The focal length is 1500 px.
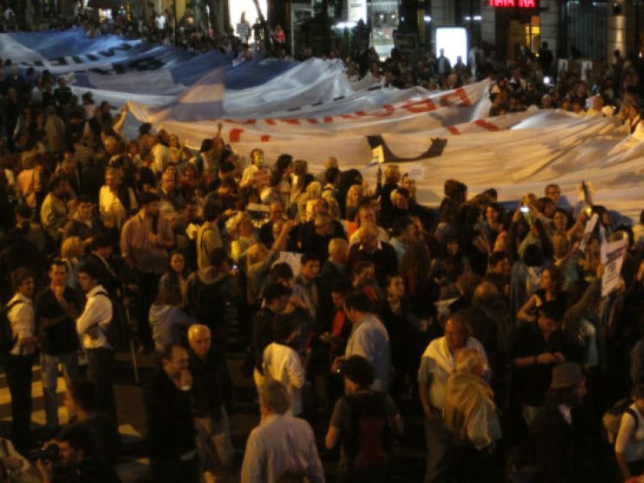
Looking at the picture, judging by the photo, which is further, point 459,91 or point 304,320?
point 459,91

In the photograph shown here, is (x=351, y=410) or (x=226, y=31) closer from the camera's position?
(x=351, y=410)

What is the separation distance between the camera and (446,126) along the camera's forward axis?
23038mm

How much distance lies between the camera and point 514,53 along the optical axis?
40.4 metres

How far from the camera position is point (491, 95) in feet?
79.4

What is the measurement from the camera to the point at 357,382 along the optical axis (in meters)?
8.63

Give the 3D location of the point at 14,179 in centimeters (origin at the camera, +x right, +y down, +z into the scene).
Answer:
(-366, -73, 1795)

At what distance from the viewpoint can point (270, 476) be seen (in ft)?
26.5

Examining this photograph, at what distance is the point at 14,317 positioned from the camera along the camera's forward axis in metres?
11.2

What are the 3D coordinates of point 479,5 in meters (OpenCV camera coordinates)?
(4.60, -6.92, 43.93)

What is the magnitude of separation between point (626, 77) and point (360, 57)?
34.4 feet

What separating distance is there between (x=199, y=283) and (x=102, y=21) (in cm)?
4714

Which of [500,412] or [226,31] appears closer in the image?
[500,412]

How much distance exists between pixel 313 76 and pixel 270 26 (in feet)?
66.3

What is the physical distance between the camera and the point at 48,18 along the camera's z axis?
5577 centimetres

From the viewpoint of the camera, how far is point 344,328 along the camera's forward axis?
10.7 m

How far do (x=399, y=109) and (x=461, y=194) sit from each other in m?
9.42

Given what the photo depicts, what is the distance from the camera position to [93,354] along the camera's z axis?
11241mm

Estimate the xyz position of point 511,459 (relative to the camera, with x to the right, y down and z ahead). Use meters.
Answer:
(1.17, 1.35, 9.22)

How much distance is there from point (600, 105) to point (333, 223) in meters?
9.63

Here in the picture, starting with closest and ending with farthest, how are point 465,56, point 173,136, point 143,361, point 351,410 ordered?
point 351,410 → point 143,361 → point 173,136 → point 465,56

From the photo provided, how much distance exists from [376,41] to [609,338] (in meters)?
32.5

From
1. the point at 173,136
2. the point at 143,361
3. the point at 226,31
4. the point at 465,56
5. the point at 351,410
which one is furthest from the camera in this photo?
the point at 226,31
